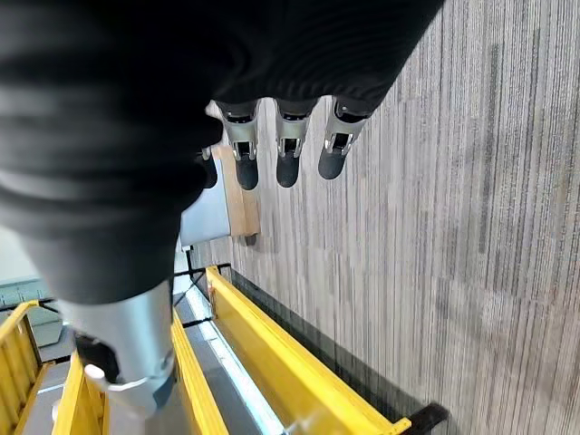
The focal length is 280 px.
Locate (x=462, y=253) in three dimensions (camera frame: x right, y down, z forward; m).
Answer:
(0.373, 0.044, 0.576)

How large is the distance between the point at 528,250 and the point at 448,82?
0.335 m

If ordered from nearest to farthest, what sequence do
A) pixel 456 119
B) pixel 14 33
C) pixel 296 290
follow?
pixel 14 33 → pixel 456 119 → pixel 296 290

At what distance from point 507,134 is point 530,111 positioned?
0.043m

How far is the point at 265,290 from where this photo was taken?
146.5 cm

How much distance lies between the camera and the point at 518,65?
0.447 metres

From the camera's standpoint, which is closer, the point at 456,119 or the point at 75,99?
the point at 75,99

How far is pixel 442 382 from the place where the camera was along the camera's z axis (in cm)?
66.6

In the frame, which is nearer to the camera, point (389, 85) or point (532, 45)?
point (389, 85)

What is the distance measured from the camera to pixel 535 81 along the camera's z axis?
0.434 meters

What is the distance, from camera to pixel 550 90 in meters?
0.420

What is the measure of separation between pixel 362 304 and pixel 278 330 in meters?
0.370

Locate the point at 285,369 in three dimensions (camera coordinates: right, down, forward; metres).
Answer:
(0.035, 0.503, 1.046)

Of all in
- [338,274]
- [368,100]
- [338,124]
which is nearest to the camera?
[368,100]

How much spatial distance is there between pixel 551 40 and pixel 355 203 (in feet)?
1.571

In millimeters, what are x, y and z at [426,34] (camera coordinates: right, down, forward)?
(296, -387, 564)

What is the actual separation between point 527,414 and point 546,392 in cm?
6.6

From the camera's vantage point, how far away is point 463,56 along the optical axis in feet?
1.688

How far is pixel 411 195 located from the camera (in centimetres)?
65.1

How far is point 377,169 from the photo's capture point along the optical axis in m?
0.719

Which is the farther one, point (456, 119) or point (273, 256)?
point (273, 256)

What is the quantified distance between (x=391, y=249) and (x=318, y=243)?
30.2 cm

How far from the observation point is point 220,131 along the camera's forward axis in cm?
6.6
